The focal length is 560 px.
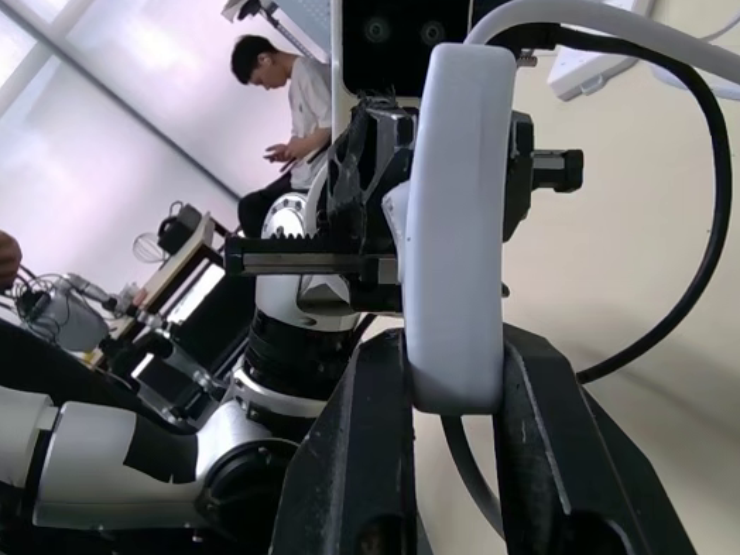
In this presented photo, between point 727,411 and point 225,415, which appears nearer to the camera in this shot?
point 727,411

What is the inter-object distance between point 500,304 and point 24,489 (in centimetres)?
30.0

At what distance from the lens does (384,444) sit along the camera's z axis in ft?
0.211

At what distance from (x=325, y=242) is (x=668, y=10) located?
539 mm

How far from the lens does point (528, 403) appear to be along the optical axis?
0.228 feet

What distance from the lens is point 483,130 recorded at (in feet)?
0.276

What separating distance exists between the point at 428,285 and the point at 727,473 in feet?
0.712

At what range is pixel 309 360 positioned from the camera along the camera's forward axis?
306 mm

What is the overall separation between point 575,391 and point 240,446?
260mm

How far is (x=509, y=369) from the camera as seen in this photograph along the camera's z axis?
7.9 centimetres

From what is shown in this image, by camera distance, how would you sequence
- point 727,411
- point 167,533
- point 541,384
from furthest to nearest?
1. point 167,533
2. point 727,411
3. point 541,384

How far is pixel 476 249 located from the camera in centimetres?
8.0

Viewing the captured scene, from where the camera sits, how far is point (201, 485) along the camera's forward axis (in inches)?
12.14

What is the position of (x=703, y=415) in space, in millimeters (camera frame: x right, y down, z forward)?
(152, 63, 245)

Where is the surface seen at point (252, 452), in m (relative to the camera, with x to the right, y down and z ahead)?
(-0.063, 0.094, 0.297)

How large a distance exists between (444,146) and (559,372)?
0.121 feet

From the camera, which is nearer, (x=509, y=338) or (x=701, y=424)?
(x=509, y=338)

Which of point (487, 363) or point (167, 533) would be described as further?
point (167, 533)

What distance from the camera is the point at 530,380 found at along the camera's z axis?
0.235 feet

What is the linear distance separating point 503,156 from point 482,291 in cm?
2.1

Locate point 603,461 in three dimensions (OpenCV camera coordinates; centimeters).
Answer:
(2.7, 2.1, 6.1)

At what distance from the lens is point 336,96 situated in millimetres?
192

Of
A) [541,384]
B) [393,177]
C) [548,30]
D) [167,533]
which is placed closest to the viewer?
[541,384]
